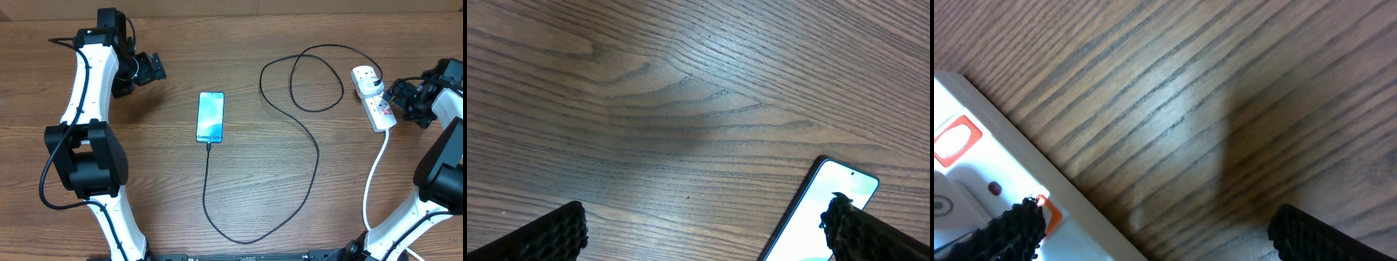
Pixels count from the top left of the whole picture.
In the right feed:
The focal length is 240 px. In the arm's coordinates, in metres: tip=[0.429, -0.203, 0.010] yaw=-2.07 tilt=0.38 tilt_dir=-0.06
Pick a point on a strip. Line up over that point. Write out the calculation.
Strip: pixel (977, 174)
Spot straight below the gripper: (1169, 198)
Gap right in the image ≈ -0.085 m
Gap up in the image ≈ 0.013 m
Image right, in the arm's axes = (cos(yaw), sin(yaw)) = (cos(-2.07), sin(-2.07)) = (-0.479, -0.878)
Image up, in the arm's axes = (-sin(yaw), cos(yaw)) = (0.878, -0.479)
Move = gap right × image right + gap up × image up = -0.085 × (-0.479, -0.878) + 0.013 × (0.878, -0.479) = (0.052, 0.068) m
New position = tip + move = (0.429, -0.203) + (0.052, 0.068) = (0.481, -0.135) m
Distance to move = √(0.052² + 0.068²) = 0.086 m
Lined up before the move (within 0.02 m)? 0.086 ≥ 0.02, so no
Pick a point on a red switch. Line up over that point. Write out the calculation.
Red switch: pixel (1050, 210)
Spot straight below the gripper: (1169, 198)
Gap right in the image ≈ -0.051 m
Gap up in the image ≈ -0.002 m
Image right, in the arm's axes = (cos(yaw), sin(yaw)) = (cos(-2.07), sin(-2.07)) = (-0.479, -0.878)
Image up, in the arm's axes = (-sin(yaw), cos(yaw)) = (0.878, -0.479)
Move = gap right × image right + gap up × image up = -0.051 × (-0.479, -0.878) + (-0.002) × (0.878, -0.479) = (0.023, 0.046) m
New position = tip + move = (0.429, -0.203) + (0.023, 0.046) = (0.452, -0.157) m
Distance to move = √(0.023² + 0.046²) = 0.051 m
Lined up before the move (within 0.02 m)? 0.051 ≥ 0.02, so no
